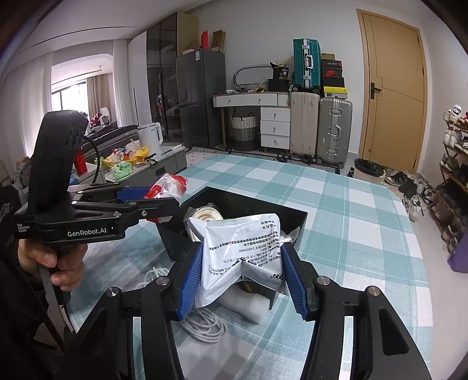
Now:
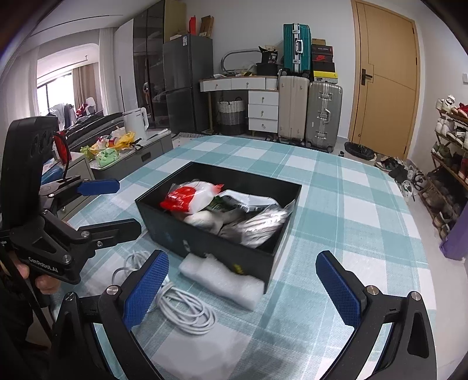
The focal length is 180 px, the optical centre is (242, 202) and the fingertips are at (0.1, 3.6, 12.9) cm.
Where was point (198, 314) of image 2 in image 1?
[211, 325]
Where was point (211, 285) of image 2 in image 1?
[224, 301]
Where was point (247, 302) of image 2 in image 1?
[255, 317]
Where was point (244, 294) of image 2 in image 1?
[253, 309]
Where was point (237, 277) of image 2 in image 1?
[247, 294]
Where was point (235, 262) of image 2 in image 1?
[245, 281]
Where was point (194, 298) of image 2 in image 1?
[208, 311]
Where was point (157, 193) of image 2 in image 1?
[175, 216]
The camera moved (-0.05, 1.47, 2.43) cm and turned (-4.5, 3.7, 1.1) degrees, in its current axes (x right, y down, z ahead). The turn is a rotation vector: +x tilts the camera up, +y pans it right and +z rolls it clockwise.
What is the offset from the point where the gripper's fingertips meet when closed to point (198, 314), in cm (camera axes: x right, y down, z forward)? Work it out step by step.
Match in image 1: (211, 325)
Lens distortion: too large to triangulate
Depth by eye ≈ 14.9 cm
Right of the camera ≈ -4.4 cm
Down from the camera ≈ 11.1 cm
From the fingertips = (right, down, depth) − fingertips = (-4.4, 11.1, 14.9) − (0.1, 3.6, 12.9) = (-4.5, 7.5, 2.0) cm
Is that point where the fingertips would close? no
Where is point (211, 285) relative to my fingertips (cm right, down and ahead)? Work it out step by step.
Match in image 1: (224, 301)
Lens distortion: too large to triangulate
Depth by eye ≈ 15.8 cm
Right of the camera ≈ -3.0 cm
Down from the camera ≈ 8.0 cm
From the fingertips = (right, down, depth) − fingertips = (-3.0, 8.0, 15.8) − (0.1, 3.6, 12.9) = (-3.1, 4.4, 2.9) cm
Is that point where the fingertips would close? no
